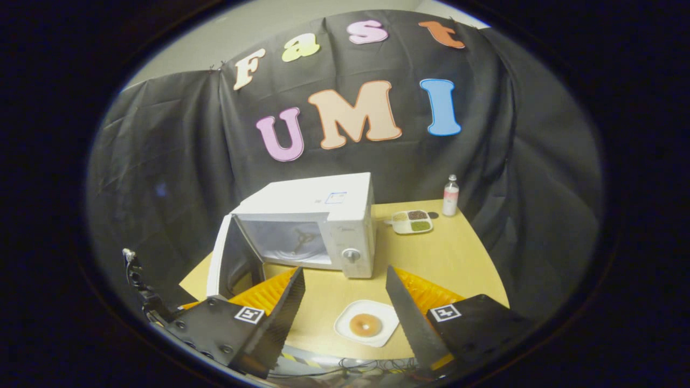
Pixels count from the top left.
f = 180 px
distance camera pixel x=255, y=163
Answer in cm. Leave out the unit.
88.6

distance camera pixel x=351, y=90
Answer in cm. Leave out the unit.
59.0

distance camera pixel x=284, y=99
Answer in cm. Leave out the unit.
66.6

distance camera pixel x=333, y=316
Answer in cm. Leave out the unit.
33.4

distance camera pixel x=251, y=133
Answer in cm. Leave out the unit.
79.6

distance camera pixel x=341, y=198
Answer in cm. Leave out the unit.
42.6

